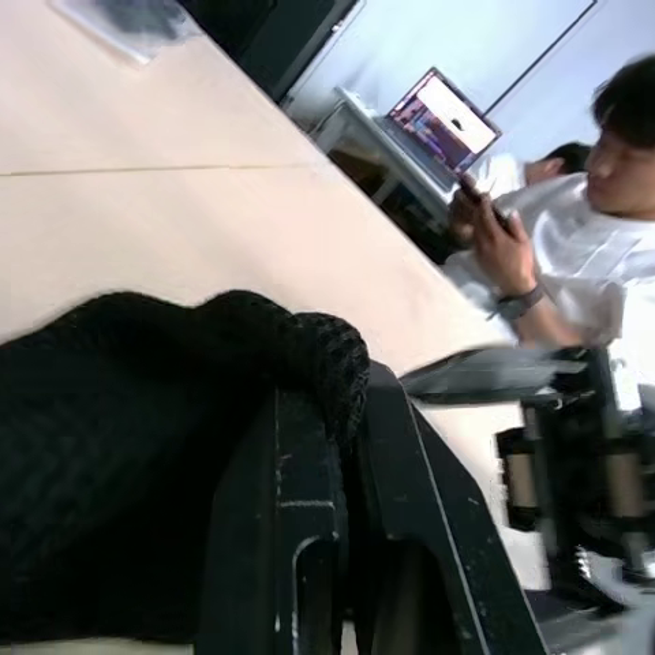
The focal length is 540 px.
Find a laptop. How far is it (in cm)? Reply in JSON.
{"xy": [434, 123], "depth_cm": 163.5}
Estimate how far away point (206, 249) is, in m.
0.329
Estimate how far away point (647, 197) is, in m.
0.902
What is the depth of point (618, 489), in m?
0.156
